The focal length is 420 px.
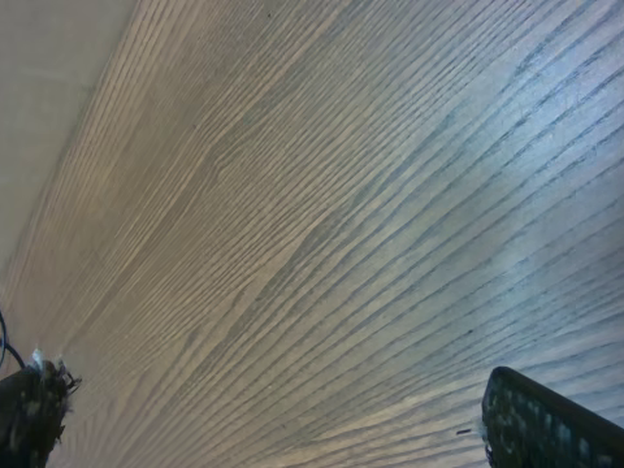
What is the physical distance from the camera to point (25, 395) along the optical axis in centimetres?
7.3

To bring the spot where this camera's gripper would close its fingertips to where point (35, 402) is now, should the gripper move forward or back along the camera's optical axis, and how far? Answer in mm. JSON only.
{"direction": "back", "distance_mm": 19}

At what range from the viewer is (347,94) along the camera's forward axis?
0.840 feet

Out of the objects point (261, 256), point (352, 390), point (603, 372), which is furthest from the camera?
point (261, 256)

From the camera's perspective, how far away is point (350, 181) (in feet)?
0.861

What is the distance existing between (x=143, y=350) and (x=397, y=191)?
0.305 m

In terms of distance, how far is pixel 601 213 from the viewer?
0.198 metres

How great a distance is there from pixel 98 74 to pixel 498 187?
37.1 centimetres

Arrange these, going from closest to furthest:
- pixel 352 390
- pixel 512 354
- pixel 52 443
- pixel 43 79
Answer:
pixel 52 443 → pixel 512 354 → pixel 352 390 → pixel 43 79

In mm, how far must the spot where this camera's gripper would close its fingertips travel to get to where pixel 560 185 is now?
174

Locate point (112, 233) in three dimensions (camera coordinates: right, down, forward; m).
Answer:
(-0.203, -0.001, 0.413)

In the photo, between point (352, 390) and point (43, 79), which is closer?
point (352, 390)

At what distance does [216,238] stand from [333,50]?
0.164 meters

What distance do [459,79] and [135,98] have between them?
0.278 m

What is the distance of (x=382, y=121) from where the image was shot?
0.247 metres

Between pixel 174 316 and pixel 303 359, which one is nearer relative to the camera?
pixel 303 359

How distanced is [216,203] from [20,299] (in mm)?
427

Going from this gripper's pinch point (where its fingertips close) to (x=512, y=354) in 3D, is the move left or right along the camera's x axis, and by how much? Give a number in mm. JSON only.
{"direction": "right", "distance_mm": 111}

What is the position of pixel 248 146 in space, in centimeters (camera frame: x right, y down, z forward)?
(-4.6, -6.4, 30.3)

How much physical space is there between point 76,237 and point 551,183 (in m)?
0.454

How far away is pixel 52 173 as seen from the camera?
466 millimetres

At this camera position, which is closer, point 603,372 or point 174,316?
point 603,372

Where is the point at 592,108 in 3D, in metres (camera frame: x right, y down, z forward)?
(0.123, -0.056, 0.194)

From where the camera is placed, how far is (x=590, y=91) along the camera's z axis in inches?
7.63

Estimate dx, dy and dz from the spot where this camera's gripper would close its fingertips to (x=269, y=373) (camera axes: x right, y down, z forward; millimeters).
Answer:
(-25, 72, 226)

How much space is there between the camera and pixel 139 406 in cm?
42.5

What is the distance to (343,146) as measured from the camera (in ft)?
0.860
